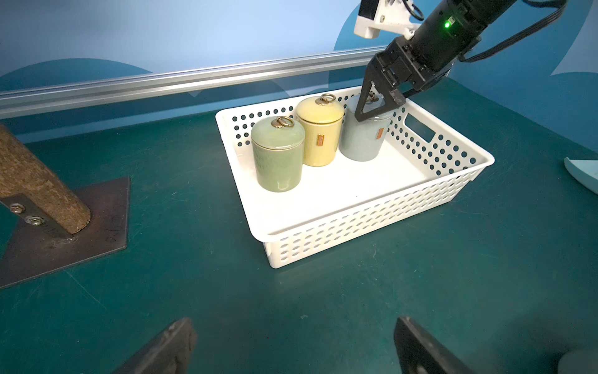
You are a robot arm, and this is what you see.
### The yellow canister near (320, 112) is the goal: which vertical direction on screen gets the white perforated basket near (349, 196) there?
up

### vertically in the picture, does the white perforated basket near (349, 196) go down or up to reach the green canister near (277, 134)?
up

### Would you say the gripper sits to the left of the green canister near (277, 134)? Return a boolean.
False

